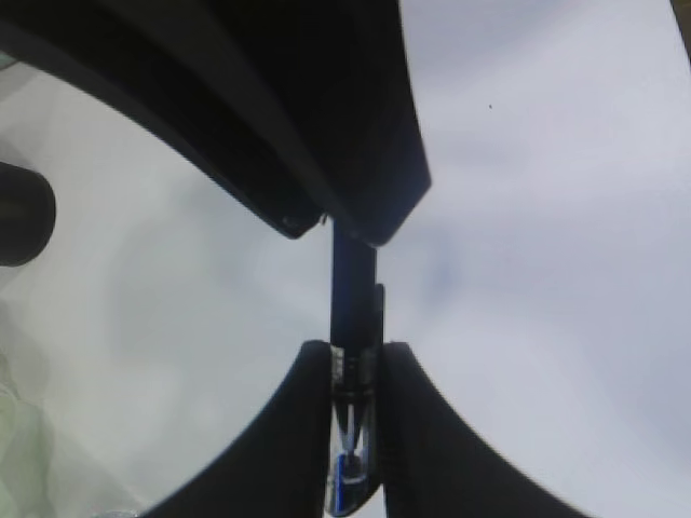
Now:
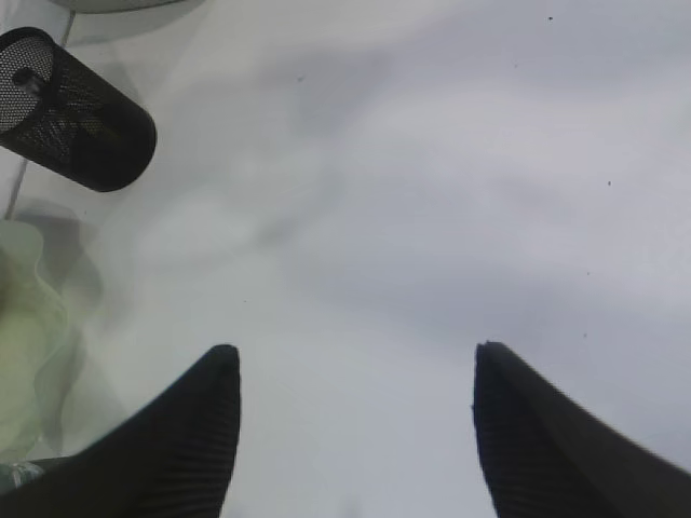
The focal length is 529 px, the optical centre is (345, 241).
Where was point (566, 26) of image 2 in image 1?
out of view
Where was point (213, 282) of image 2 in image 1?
[150, 320]
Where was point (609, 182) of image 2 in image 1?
[489, 105]
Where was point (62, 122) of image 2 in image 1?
out of view
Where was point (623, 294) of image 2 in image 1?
[530, 209]
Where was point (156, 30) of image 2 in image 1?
[21, 88]
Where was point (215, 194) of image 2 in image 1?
[127, 234]
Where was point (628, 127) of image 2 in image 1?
[493, 46]
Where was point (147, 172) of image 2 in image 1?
[55, 232]
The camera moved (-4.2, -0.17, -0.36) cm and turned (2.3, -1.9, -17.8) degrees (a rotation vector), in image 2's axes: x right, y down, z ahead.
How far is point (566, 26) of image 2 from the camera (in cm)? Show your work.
Same point in image 1: out of view, so can't triangulate
Depth by eye ≈ 34.9 cm
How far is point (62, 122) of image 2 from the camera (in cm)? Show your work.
Same point in image 1: out of view, so can't triangulate
Depth by eye ≈ 36.8 cm
